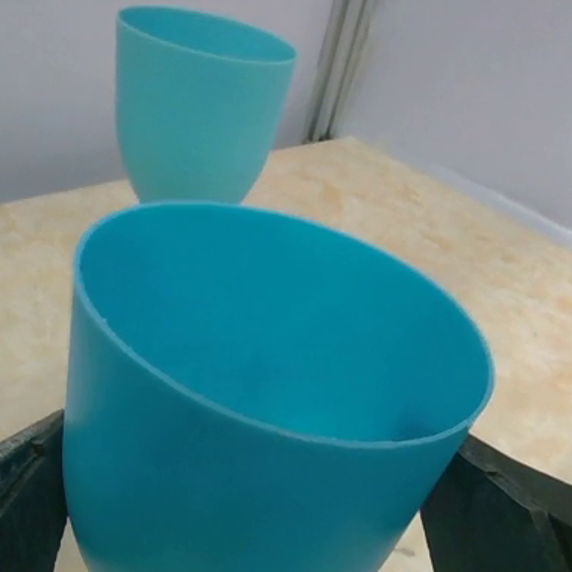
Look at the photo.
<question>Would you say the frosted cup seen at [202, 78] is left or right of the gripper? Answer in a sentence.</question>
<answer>To grasp the frosted cup seen at [202, 78], the jaws have to slide left.</answer>
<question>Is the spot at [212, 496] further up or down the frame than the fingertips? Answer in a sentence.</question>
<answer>In the frame, the spot at [212, 496] appears further down.</answer>
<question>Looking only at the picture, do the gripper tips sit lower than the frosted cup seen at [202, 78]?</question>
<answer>Yes.</answer>
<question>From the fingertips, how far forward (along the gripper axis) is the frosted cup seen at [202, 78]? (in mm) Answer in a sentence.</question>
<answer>Counting only the direction the gripper points, the frosted cup seen at [202, 78] is ahead of the jaw tips by 162 millimetres.</answer>
